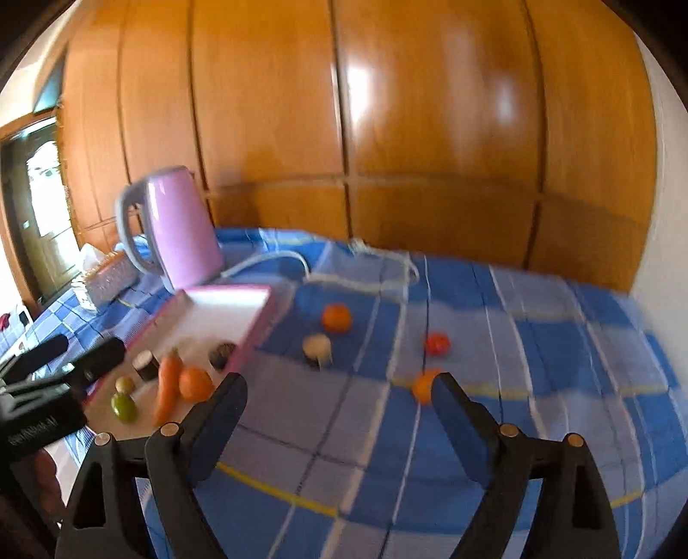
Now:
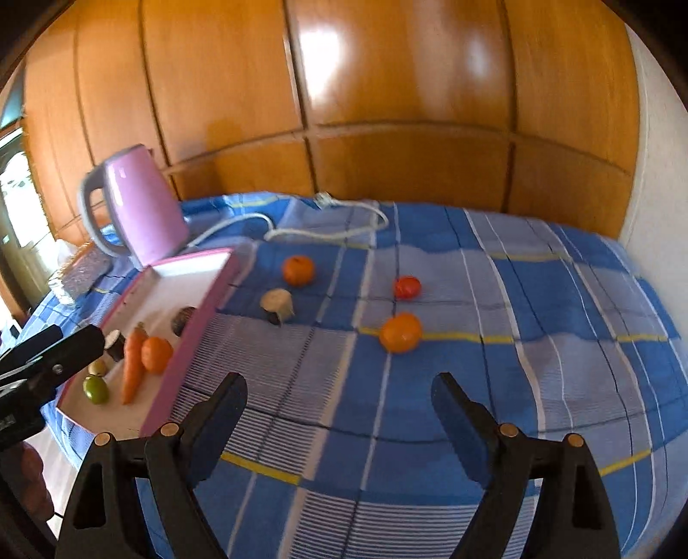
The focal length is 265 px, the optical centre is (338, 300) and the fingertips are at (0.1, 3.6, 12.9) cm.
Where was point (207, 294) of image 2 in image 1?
[248, 332]
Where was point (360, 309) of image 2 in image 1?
[393, 362]
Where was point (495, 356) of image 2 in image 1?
[511, 410]
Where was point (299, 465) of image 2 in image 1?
[337, 500]
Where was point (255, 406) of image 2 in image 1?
[295, 445]
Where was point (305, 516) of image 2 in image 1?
[341, 544]
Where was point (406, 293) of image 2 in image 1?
[435, 349]
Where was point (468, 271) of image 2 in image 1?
[491, 330]
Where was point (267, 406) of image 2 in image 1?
[307, 445]
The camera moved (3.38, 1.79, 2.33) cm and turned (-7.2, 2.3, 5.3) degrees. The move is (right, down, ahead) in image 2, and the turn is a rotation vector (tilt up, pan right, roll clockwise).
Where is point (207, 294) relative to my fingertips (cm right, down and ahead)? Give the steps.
In image 1: (248, 332)
Lens distortion: too large to triangulate
Depth by eye ≈ 28.1 cm
Right of the camera ≈ -15.1 cm
Down from the camera ≈ -0.7 cm
Offset = (right, down, depth) − fingertips = (-15.1, -0.7, 28.1) − (0.1, 3.6, 12.9) = (-15.2, -4.3, 15.2) cm
Between the fingers? no
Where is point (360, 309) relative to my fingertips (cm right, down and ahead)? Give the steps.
In image 1: (393, 362)
Lens distortion: too large to triangulate
Depth by eye ≈ 28.5 cm
Right of the camera = (x − centre x) × depth ÷ focal length = (360 − 338) × 28.5 ÷ 265 = 2.4 cm
Down from the camera = (y − centre y) × depth ÷ focal length = (309 − 300) × 28.5 ÷ 265 = 1.0 cm
Offset = (right, down, depth) − fingertips = (2.4, 1.0, 28.5) − (0.1, 3.6, 12.9) = (2.3, -2.6, 15.6) cm
Between the fingers? no
